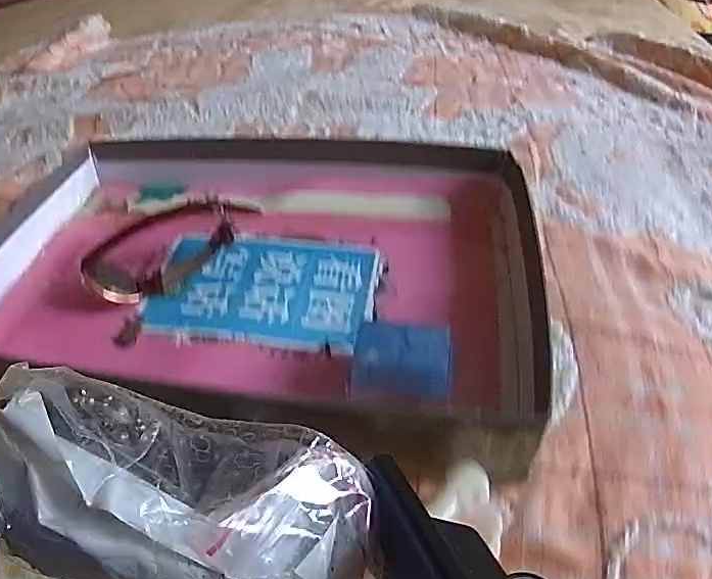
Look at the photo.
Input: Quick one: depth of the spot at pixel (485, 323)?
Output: about 12.3 in
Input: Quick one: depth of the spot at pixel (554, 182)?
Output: about 16.9 in
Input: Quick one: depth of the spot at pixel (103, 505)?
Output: about 3.4 in
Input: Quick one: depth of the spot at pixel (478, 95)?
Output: about 22.5 in
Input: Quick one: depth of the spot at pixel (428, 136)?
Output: about 19.3 in
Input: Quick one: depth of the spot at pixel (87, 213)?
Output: about 16.0 in
